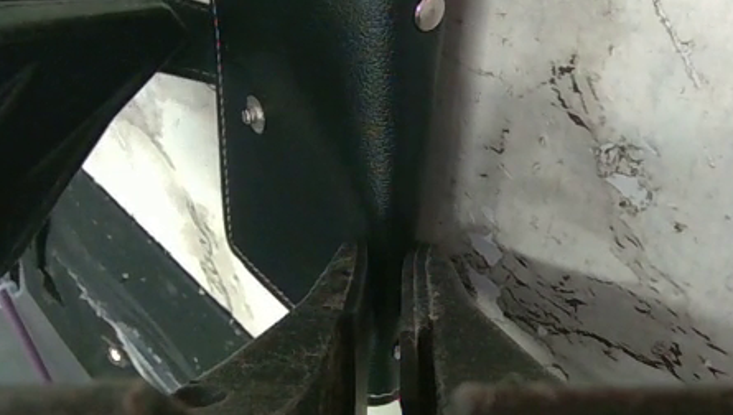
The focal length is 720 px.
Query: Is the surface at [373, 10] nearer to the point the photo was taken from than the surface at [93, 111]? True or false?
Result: true
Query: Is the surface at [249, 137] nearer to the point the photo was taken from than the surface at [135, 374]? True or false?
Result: true
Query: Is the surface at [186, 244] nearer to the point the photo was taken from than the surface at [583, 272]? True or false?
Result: false
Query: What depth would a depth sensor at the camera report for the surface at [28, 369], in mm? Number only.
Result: 492
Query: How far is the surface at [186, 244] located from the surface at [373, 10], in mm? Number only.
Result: 164
